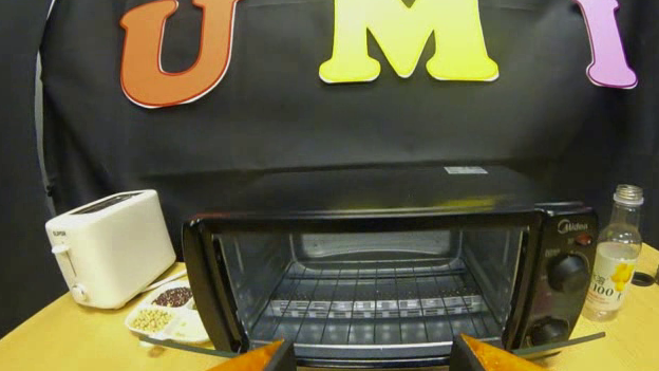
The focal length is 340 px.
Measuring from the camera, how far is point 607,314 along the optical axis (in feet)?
0.874

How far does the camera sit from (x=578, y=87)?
0.500 m

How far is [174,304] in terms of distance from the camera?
0.410 m

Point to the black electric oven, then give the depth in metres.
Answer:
(564,242), 0.194 metres

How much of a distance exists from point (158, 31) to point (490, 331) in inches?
31.23

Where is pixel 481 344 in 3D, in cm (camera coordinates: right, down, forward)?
(6.4, 7.8, 12.0)

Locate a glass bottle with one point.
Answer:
(617,256)

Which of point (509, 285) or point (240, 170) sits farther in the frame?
point (240, 170)

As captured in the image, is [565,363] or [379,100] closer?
[565,363]

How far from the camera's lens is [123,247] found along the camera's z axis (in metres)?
0.428

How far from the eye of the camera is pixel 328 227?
218 millimetres

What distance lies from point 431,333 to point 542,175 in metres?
0.440

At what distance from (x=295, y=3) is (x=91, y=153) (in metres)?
0.556

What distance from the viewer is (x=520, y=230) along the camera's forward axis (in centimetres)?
21.6

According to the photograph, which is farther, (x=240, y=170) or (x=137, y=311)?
(x=240, y=170)

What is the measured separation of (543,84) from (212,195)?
2.173 ft

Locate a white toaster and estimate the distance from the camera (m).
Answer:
(108, 245), 0.395 m

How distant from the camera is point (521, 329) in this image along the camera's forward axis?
0.722ft

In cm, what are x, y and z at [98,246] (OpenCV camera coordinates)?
(-32.3, 8.7, 37.8)

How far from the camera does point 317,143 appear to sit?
0.574 meters
